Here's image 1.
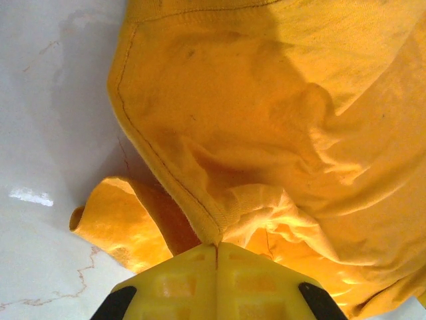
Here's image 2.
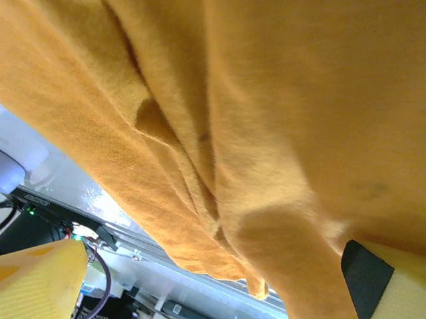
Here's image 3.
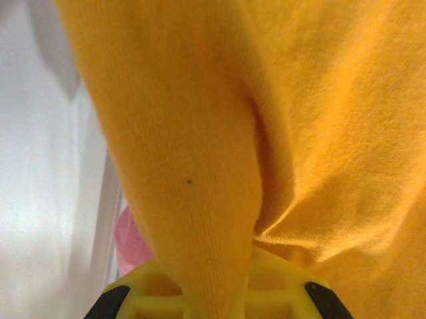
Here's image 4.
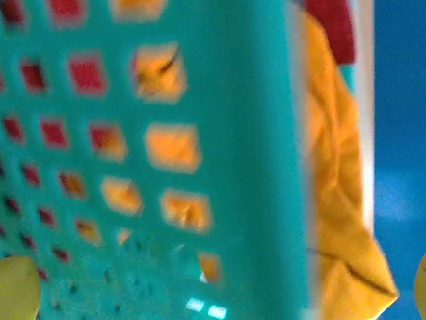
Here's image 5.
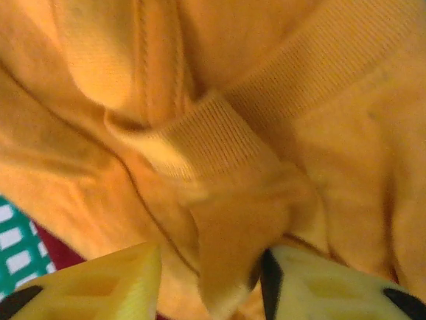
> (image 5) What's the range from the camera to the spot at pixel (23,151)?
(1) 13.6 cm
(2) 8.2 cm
2
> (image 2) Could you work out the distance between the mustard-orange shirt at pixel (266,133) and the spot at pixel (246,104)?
1.0 cm
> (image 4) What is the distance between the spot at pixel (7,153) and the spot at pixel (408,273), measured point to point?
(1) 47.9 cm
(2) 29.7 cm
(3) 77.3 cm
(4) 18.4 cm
1
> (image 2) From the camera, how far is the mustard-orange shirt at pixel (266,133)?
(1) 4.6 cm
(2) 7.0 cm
2
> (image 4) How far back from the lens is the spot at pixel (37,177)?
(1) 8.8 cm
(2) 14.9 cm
1
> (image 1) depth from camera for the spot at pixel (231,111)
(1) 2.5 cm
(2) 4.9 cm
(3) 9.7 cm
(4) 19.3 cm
4
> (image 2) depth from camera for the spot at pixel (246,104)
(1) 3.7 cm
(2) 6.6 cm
2
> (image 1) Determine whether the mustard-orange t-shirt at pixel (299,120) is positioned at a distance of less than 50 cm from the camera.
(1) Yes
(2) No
1
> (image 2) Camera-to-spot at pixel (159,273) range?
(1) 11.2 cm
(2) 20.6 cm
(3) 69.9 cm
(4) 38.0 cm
4
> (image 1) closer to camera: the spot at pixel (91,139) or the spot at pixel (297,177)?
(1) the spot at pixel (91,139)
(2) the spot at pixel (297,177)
1
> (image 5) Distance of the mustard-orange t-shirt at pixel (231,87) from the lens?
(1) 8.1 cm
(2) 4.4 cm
1
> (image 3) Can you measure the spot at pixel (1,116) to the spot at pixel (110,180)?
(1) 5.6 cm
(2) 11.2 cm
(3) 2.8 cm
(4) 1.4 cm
2
